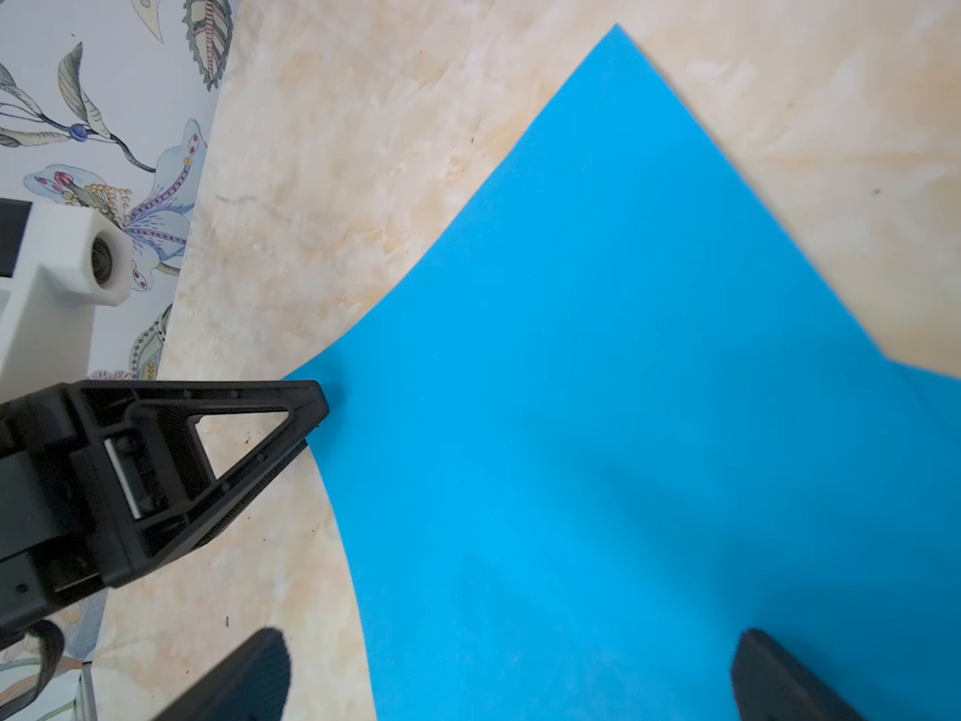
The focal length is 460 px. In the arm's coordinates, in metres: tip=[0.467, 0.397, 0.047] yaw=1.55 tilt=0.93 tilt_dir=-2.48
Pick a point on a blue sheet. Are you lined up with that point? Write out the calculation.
Blue sheet: at (629, 454)
Spot straight below the gripper: (594, 638)
Gap right in the picture ≈ 0.012 m
Gap up in the picture ≈ 0.043 m
Picture right, in the arm's axes = (cos(yaw), sin(yaw)) = (cos(1.55), sin(1.55)) = (0.021, 1.000)
Picture up, in the arm's axes = (-sin(yaw), cos(yaw)) = (-1.000, 0.021)
Move = gap right × picture right + gap up × picture up = 0.012 × (0.021, 1.000) + 0.043 × (-1.000, 0.021) = (-0.043, 0.013) m
Target = tip + move = (0.467, 0.397) + (-0.043, 0.013) = (0.424, 0.410) m
Length of the move = √((-0.043)² + 0.013²) = 0.045 m
Lined up (within 0.02 m)? 0.045 ≥ 0.02, so no
